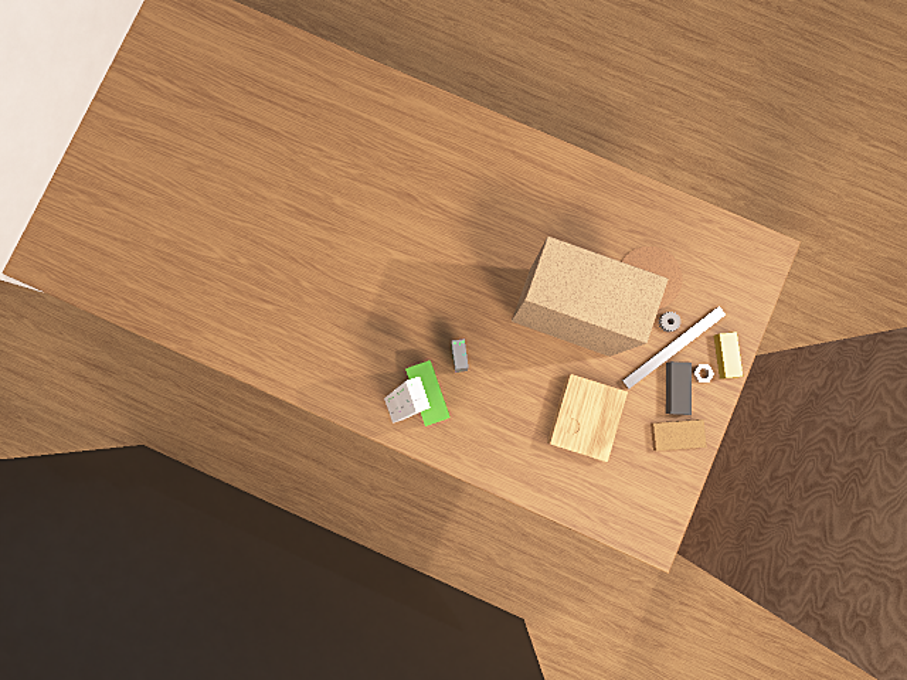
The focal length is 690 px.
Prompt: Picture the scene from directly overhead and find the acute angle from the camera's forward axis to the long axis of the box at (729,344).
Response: 7 deg.

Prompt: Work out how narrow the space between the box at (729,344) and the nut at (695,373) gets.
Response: 0.012 metres.

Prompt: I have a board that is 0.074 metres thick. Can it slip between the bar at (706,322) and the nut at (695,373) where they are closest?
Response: No.

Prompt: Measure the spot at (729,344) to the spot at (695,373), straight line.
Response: 0.066 metres.

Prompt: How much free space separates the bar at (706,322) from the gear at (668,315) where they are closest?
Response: 0.012 metres.

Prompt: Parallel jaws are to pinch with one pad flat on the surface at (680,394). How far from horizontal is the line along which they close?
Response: 90 deg.

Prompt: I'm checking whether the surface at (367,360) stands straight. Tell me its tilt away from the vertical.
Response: 90 deg.

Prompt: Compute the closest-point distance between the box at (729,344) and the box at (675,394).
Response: 0.048 metres.

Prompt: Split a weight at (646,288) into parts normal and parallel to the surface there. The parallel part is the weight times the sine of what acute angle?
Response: 0 deg.

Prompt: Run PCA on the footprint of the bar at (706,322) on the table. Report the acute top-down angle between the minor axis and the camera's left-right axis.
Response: 52 deg.

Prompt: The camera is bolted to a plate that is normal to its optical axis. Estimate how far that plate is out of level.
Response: 6 deg.

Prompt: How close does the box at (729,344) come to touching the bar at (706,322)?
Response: 0.015 metres.

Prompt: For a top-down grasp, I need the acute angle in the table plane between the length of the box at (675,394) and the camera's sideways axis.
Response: 87 deg.

